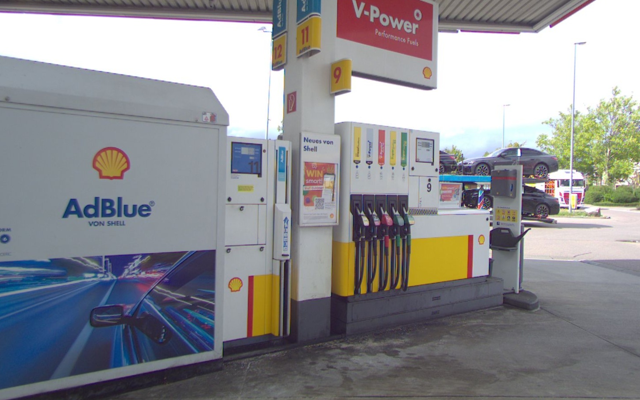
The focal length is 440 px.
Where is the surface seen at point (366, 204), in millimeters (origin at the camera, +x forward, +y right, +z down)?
(4568, 489, 45)

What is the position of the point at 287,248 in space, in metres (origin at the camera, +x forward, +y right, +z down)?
(4.34, -0.32, 0.46)

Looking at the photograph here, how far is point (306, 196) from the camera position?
4.21 meters

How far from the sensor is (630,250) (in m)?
12.1

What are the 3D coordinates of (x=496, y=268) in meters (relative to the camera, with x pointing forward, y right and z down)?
(6.35, 2.57, 0.95)

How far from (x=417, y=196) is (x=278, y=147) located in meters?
1.82

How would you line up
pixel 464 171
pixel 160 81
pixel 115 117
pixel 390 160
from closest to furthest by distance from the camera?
pixel 115 117 → pixel 160 81 → pixel 390 160 → pixel 464 171

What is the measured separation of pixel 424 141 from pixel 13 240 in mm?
3993

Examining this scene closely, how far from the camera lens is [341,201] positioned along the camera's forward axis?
4455mm

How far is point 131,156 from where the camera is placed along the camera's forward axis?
3184 millimetres

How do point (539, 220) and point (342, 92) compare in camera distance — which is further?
point (539, 220)

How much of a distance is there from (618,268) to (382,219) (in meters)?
7.50

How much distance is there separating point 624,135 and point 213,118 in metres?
65.8

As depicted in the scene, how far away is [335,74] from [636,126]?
243ft

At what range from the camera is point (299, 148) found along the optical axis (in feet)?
13.6

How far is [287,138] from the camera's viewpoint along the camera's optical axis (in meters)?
4.35

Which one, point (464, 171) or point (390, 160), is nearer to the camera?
point (390, 160)

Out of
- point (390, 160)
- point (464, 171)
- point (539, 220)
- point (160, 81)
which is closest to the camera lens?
point (160, 81)

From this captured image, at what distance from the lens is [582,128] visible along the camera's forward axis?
70870mm

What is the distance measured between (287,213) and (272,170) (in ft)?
1.71

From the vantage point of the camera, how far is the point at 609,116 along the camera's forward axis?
5758 centimetres

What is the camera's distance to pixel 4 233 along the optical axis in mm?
2826

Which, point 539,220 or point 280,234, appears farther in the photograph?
point 539,220
